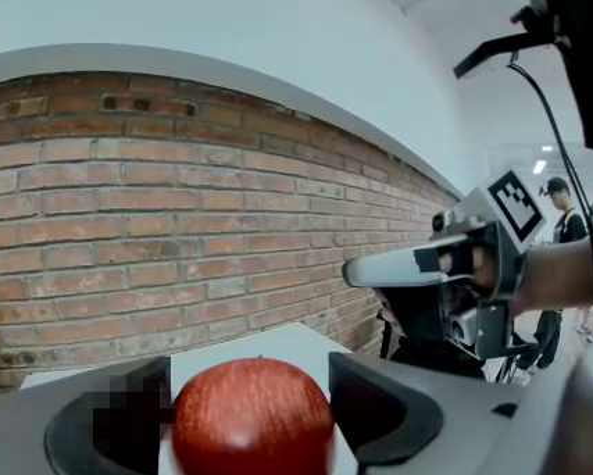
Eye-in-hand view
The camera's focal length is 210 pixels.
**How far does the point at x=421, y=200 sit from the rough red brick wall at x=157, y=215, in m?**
Around 1.526 meters, point to point.

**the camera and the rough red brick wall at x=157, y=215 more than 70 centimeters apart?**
No.

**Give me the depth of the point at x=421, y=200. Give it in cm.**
About 137.9 centimeters from the camera.

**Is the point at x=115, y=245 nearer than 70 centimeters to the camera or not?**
Yes.

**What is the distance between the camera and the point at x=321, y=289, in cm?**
Approximately 74.8 centimeters.

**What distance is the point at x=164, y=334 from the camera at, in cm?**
The depth is 40.5 centimeters.

